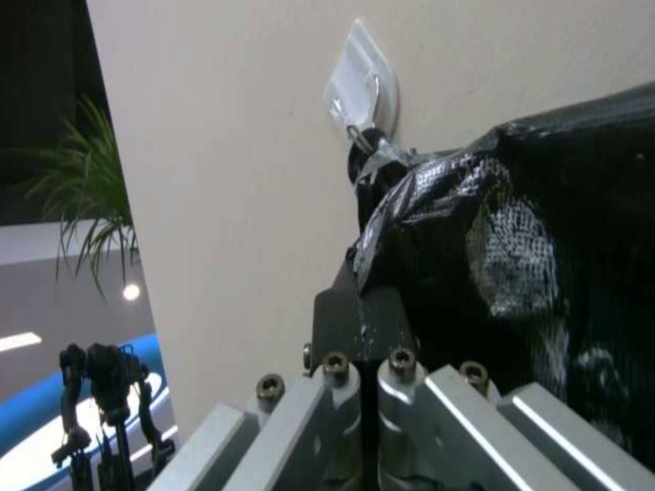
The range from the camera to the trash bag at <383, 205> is 0.131 m.
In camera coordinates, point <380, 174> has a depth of 0.147 m.
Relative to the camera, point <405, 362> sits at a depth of 0.090 m.
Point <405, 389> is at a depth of 0.086 m.
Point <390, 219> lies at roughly 0.124 m from the camera.
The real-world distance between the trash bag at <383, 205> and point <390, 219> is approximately 0.008 m.
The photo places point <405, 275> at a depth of 0.123 m.
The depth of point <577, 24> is 0.122 m.
